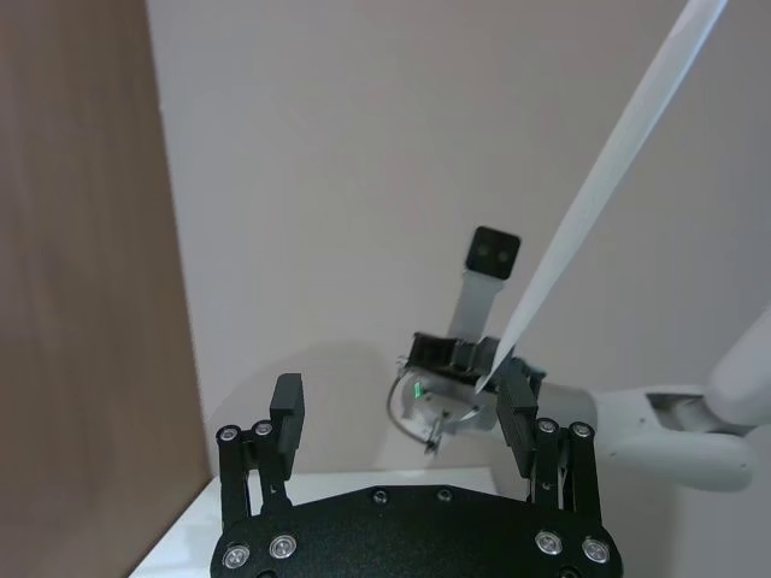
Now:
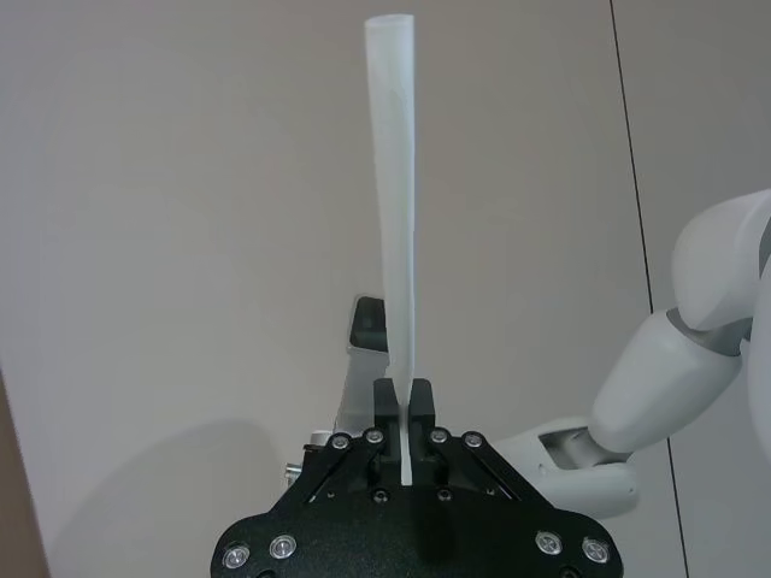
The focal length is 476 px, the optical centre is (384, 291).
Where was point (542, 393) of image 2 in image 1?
[665, 364]
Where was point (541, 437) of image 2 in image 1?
[649, 396]
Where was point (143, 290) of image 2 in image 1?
[295, 218]
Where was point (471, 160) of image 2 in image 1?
[620, 113]
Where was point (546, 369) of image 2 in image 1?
[673, 340]
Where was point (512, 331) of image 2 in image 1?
[640, 296]
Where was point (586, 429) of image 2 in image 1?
[701, 397]
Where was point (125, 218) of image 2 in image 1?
[286, 153]
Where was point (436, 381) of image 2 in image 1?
[551, 334]
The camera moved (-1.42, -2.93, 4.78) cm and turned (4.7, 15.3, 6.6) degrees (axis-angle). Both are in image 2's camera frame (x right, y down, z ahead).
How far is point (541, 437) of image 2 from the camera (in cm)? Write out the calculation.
Same point in image 1: (649, 396)
Lens distortion: small
Without the rotation = (649, 396) rotated by (-4.7, -15.3, -6.6) degrees = (515, 403)
Disparity in y = 403 − 437 = -34 px
Pixels from centre = 403 − 291 = 112 px
Depth = (focal length × move down − pixels from centre × move ahead) / disparity = (476 × (-2.93) − 112 × 4.78) / (-34) = (-1394.68 − 535.36) / (-34) = -1930.04 / (-34) = 56.8 cm
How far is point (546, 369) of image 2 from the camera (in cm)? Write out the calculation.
Same point in image 1: (673, 340)
Lens distortion: small
Without the rotation = (673, 340) rotated by (-4.7, -15.3, -6.6) degrees = (527, 349)
Disparity in y = 349 − 369 = -20 px
Pixels from centre = 349 − 291 = 58 px
Depth = (focal length × move down − pixels from centre × move ahead) / disparity = (476 × (-2.93) − 58 × 4.78) / (-20) = (-1394.68 − 277.24) / (-20) = -1671.92 / (-20) = 83.6 cm
